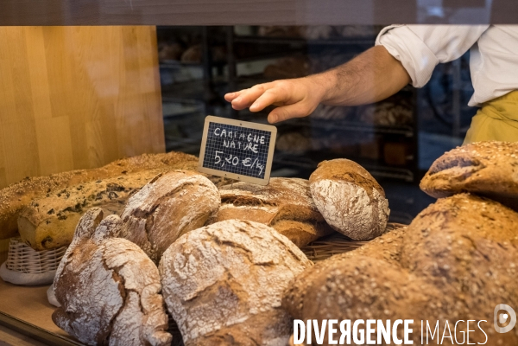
<question>Who is nearer to the camera, the point at (53, 182) or the point at (434, 237)?</question>
<answer>The point at (434, 237)</answer>
<question>Work out how far the point at (434, 237) is from the loaf of bread located at (73, 205). Use feet. Round it. Say it as you would aloud.</question>
<answer>Two feet</answer>
<question>Please report the distance between the lens and the loaf of bread located at (73, 205). Use feet. Round it. Say it as you would aloud.</question>
<answer>Five feet</answer>
<question>Depth to the point at (262, 142), please. Use feet. Round it. Say it as you would aloud.</question>
<answer>Four feet</answer>
<question>How far is the point at (47, 216) from me, looking through this camera (feet)? Round it. Say it as you would aloud.</question>
<answer>Five feet</answer>
